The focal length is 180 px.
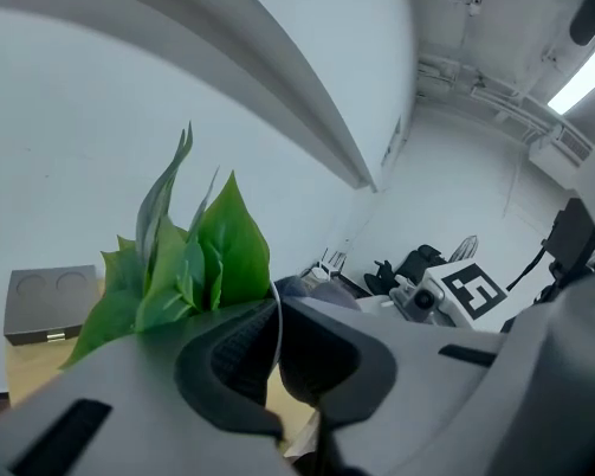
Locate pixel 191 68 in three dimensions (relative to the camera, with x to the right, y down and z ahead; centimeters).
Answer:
(-23.7, -38.8, 25.6)

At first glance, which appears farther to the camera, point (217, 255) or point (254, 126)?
point (254, 126)

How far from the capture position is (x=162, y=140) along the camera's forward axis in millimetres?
313

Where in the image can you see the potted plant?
(176, 265)

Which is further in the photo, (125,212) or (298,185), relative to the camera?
(298,185)

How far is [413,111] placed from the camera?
1909mm

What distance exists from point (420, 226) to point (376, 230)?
0.584 meters

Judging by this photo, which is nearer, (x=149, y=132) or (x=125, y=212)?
(x=149, y=132)

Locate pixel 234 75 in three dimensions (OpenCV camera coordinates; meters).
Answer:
(-0.160, -0.439, 0.346)

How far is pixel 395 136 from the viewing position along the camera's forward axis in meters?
1.630

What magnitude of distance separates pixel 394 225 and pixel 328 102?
218.6 centimetres

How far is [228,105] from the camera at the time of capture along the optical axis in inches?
15.50

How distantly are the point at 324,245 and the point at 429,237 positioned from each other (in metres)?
1.417

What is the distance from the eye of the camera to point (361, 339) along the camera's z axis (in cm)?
6.7

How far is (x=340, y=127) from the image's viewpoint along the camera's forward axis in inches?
27.87

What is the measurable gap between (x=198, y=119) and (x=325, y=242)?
1.861m

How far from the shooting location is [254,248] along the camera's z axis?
105 mm

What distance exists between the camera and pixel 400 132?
1698mm
